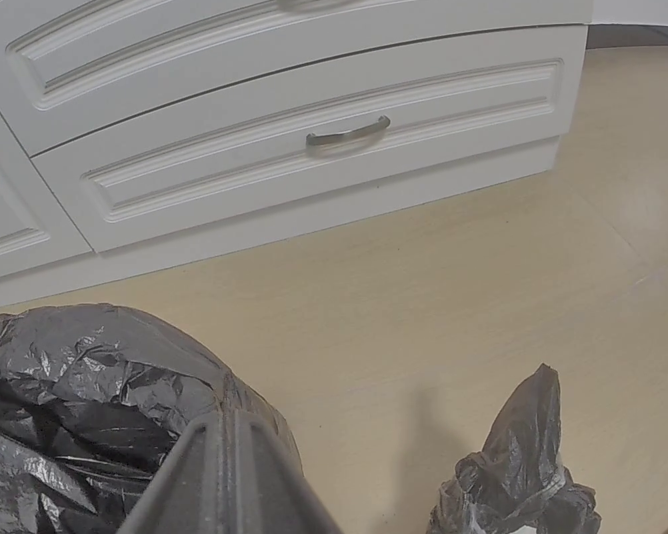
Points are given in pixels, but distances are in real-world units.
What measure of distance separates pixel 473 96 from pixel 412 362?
0.345 metres

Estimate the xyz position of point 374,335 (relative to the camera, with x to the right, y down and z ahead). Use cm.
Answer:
(5.0, 8.2, 43.1)

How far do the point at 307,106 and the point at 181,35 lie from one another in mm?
166

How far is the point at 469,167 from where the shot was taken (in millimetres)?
543

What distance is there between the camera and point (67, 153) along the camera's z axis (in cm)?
32.0

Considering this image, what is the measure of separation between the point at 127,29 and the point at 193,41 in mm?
70

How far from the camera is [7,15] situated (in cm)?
18.6

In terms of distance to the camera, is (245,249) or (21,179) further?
(245,249)

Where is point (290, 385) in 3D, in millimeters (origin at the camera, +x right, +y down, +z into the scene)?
(-45, 136, 393)

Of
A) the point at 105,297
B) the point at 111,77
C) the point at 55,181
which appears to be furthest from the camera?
the point at 105,297

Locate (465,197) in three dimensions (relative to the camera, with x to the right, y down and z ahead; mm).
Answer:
(222, -111, 579)

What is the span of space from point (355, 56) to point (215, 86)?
161 mm

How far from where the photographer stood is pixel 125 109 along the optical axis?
1.026ft

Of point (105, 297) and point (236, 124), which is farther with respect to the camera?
point (105, 297)

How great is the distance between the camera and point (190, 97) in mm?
332

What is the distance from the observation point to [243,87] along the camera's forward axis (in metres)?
0.344

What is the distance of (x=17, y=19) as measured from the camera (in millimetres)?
194

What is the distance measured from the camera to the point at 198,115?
35.0 cm

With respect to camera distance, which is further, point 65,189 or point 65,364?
point 65,189

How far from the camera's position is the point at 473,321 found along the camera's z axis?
43.4 centimetres

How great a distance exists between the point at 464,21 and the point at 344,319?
15.33 inches

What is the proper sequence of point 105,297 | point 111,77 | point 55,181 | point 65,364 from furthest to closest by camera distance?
point 105,297 > point 55,181 > point 111,77 > point 65,364

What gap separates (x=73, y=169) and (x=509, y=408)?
1.649ft
